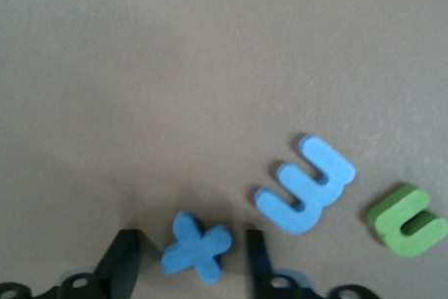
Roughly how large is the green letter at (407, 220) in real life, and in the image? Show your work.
Actual size ≈ 2.5 cm
Edges: (388, 195), (427, 248)
Apparent size = √((427 − 388)² + (248 − 195)²) = 66 px
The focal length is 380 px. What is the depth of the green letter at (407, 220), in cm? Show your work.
Distance from the camera = focal length × actual size / apparent size = 380 × 2.5 / 66 = 14.4 cm
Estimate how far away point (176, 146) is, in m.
0.15
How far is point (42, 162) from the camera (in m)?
0.15
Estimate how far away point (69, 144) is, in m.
0.15
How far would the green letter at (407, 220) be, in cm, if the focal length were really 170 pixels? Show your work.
Distance from the camera = focal length × actual size / apparent size = 170 × 2.5 / 66 = 6.4 cm
